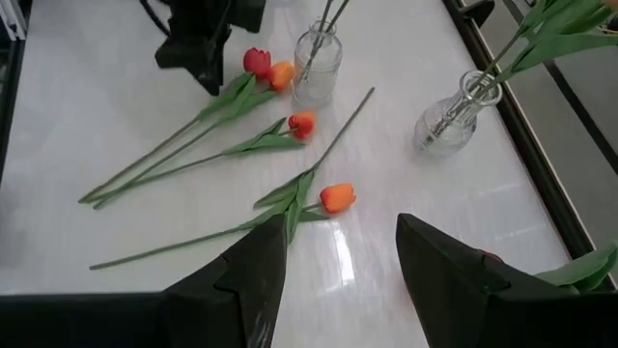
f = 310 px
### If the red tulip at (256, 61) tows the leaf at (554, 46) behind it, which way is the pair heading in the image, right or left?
left

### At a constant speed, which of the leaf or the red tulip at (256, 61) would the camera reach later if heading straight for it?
the red tulip

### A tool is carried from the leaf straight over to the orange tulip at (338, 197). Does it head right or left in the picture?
left

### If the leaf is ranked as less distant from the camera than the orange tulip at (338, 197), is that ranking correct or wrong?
correct

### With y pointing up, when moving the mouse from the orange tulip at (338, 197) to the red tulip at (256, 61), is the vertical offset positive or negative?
positive

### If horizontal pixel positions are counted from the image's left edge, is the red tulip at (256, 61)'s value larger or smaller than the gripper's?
smaller

